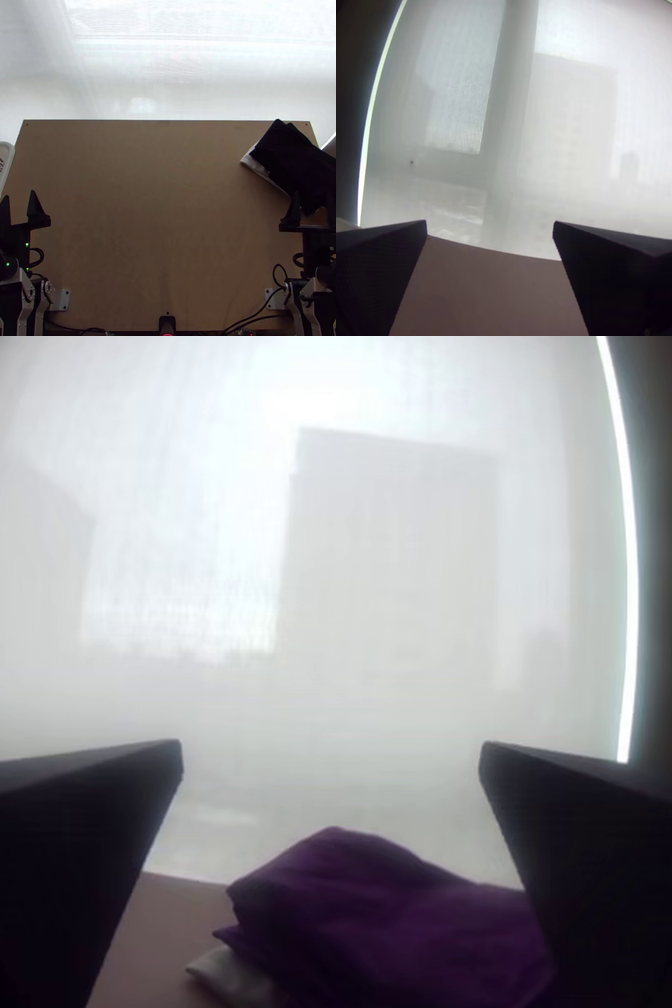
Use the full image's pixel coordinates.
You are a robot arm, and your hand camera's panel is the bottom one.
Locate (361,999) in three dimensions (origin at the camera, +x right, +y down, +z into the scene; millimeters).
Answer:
(15, 204, 248)

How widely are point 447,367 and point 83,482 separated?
670 mm

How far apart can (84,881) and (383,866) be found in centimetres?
35.2

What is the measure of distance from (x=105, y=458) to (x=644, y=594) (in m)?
0.955

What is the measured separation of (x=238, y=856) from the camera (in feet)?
2.224

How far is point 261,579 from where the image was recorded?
69.5 cm

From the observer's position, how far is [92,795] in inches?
2.73

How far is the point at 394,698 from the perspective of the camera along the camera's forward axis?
70.6 cm

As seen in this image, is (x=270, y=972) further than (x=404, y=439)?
No

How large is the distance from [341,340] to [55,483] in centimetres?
56.4

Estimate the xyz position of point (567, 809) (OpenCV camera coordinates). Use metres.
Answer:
(0.038, 0.023, 0.071)

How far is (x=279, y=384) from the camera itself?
0.703m

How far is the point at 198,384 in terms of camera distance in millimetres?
692

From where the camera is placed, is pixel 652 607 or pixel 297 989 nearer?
pixel 297 989

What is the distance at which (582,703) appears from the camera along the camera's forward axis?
72.9 centimetres

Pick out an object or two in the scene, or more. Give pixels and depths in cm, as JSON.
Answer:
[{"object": "dark cloth", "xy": [392, 920], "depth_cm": 32.1}]

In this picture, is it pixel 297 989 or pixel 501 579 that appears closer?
pixel 297 989

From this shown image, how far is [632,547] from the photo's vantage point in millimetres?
739
